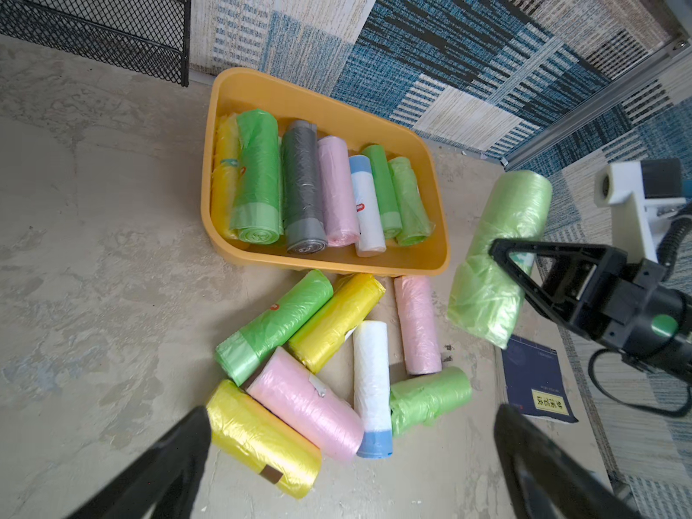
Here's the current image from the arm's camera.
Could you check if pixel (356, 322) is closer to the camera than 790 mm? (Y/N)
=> Y
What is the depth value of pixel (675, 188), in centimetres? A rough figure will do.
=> Depth: 21 cm.
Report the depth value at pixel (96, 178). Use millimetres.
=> It's 320 mm away.
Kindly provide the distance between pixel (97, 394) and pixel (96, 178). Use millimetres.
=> Looks like 207 mm.
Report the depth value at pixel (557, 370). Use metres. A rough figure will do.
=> Depth: 0.57 m.
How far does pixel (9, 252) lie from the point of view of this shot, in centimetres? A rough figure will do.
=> Somewhere near 27 cm.
